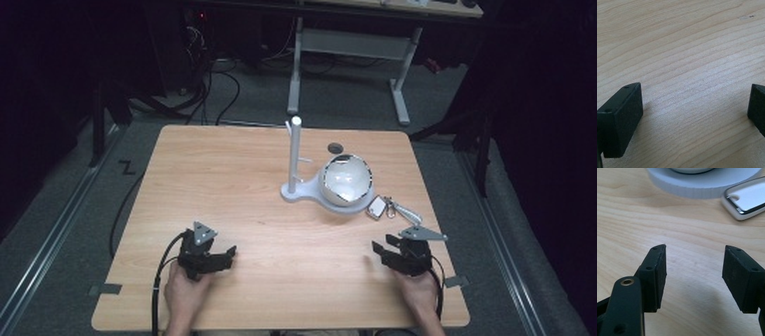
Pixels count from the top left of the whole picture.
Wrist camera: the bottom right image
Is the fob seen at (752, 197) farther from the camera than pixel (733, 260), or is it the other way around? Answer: The fob seen at (752, 197).
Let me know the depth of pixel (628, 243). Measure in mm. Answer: About 158 mm.
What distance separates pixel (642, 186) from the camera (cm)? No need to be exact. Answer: About 21 cm.
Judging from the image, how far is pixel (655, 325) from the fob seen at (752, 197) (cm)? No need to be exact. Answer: About 16 cm.
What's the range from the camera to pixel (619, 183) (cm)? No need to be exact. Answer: About 21 cm.
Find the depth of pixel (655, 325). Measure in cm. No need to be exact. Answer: About 12 cm.
